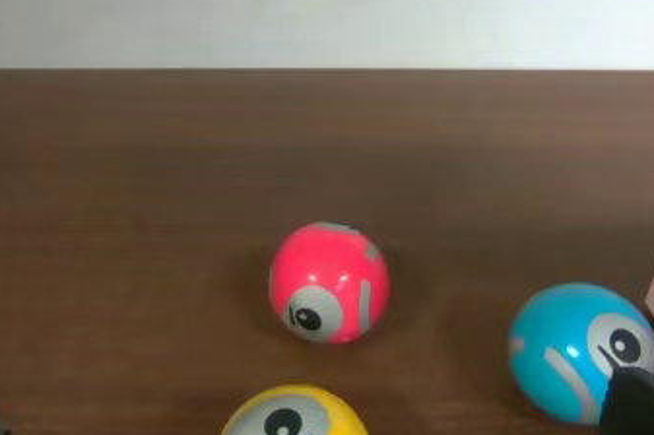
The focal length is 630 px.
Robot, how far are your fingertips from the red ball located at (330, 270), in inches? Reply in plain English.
Around 7.7 inches, I'd say.
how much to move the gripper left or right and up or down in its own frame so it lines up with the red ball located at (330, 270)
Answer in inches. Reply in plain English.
The gripper should go 0.4 inches right and 3.6 inches down.
